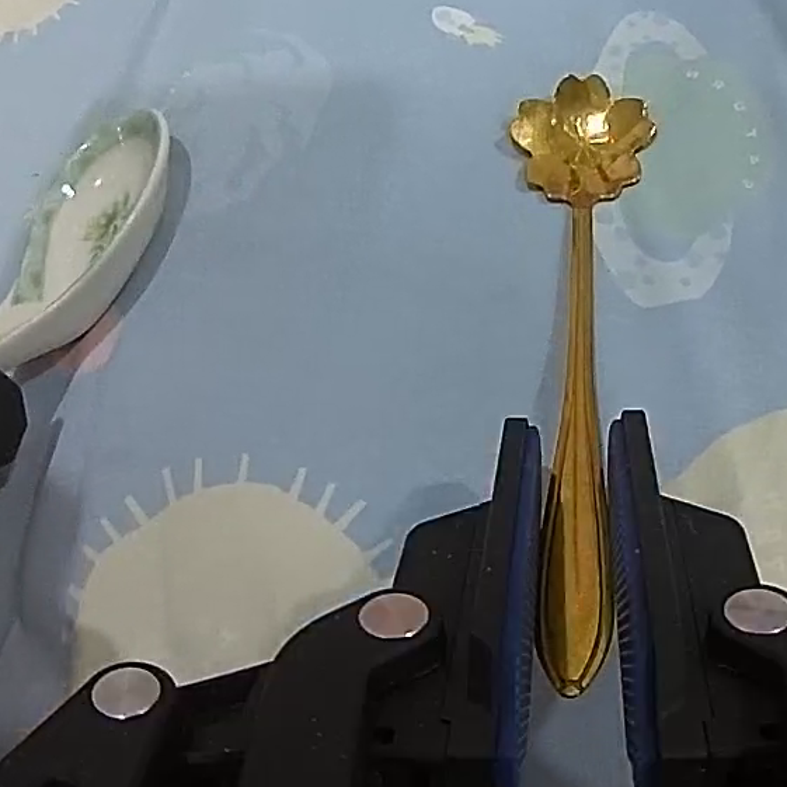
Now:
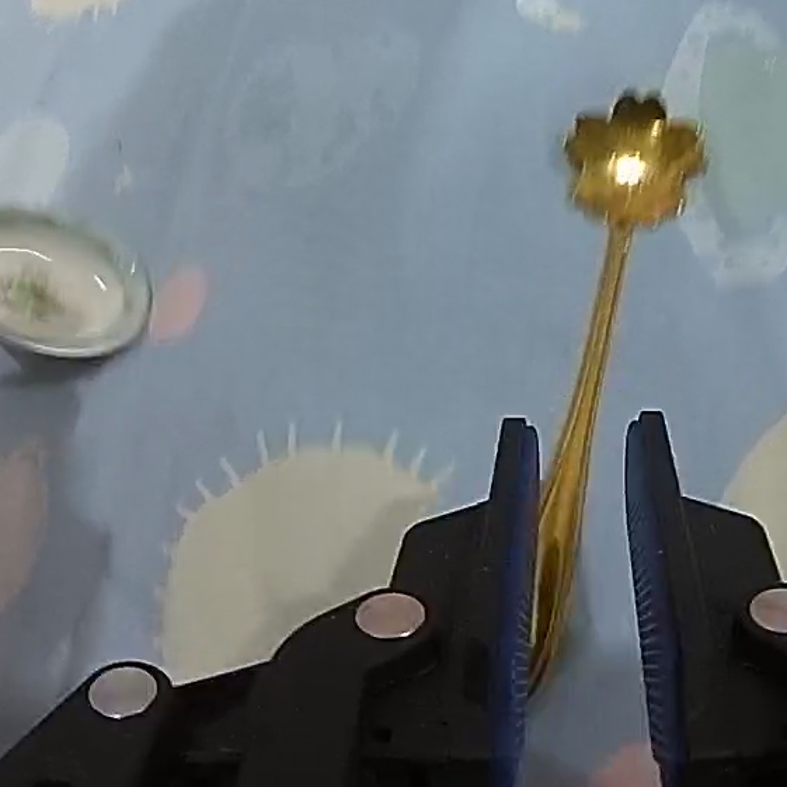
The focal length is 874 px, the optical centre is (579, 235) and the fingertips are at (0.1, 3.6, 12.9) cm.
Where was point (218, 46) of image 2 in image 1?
[132, 68]
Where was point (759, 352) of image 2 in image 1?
[682, 376]
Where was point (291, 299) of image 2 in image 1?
[199, 328]
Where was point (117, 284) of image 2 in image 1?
[28, 313]
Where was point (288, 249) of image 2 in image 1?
[197, 275]
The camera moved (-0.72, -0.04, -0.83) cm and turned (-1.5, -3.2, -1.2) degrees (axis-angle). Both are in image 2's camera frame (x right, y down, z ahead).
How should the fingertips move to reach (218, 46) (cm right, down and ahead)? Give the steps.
In image 1: (132, 68)
Lens distortion: too large to triangulate
Depth: about 22.3 cm
Right of the camera: about -10.0 cm
Down from the camera: about -5.2 cm
From the fingertips = (right, down, depth) - fingertips = (-10.0, -5.2, 22.3) - (0.1, 3.6, 12.9) = (-10.1, -8.8, 9.4) cm
Is that point where the fingertips would close? no
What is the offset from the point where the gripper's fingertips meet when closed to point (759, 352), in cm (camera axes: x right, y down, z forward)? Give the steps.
In image 1: (682, 376)
Lens distortion: too large to triangulate
Depth: about 15.3 cm
Right of the camera = (x - centre x) * depth / focal length = (759 - 579) * 15.3 / 874 = 3.2 cm
Down from the camera = (y - centre y) * depth / focal length = (352 - 235) * 15.3 / 874 = 2.0 cm
From the fingertips = (right, down, depth) - fingertips = (3.2, 2.0, 15.3) - (0.1, 3.6, 12.9) = (3.1, -1.6, 2.4) cm
Is that point where the fingertips would close? no
